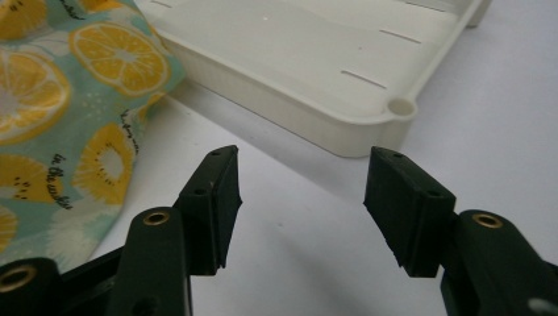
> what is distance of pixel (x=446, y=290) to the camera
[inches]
From where the picture was taken, pixel (x=446, y=290) is about 2.8 inches away.
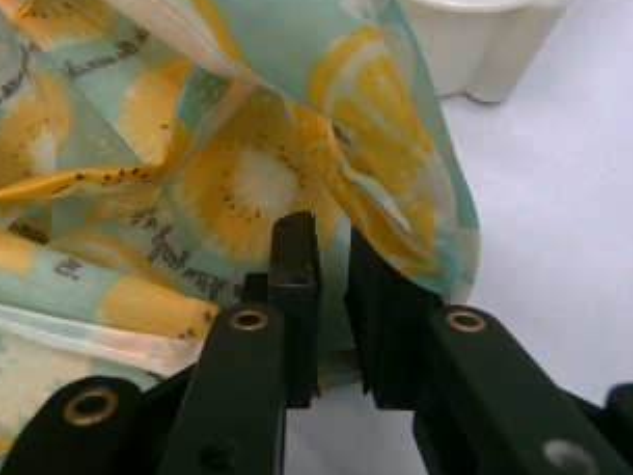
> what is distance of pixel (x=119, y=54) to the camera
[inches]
From where the picture was taken, pixel (x=119, y=54) is about 4.5 inches away.
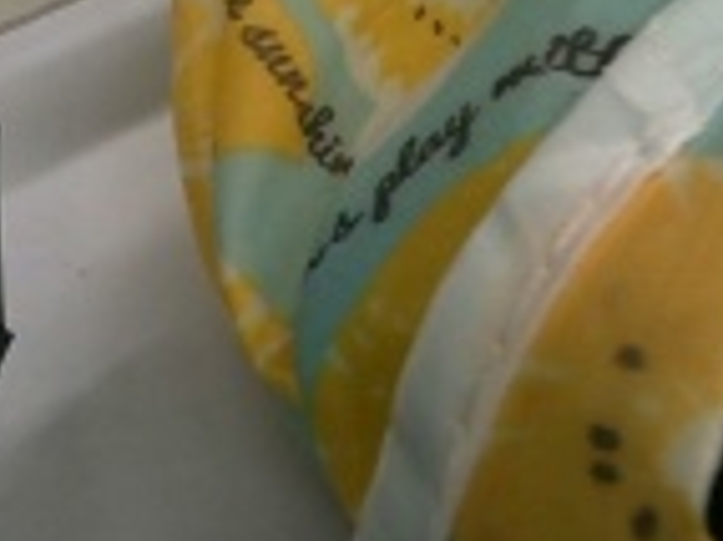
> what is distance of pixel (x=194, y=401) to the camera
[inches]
From where the picture was taken, pixel (x=194, y=401) is about 4.6 inches away.
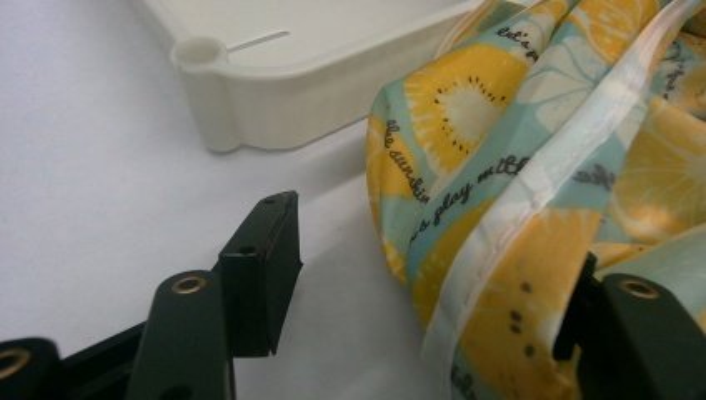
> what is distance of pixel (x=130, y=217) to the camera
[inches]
From where the picture was taken, pixel (x=130, y=217) is about 4.5 inches away.
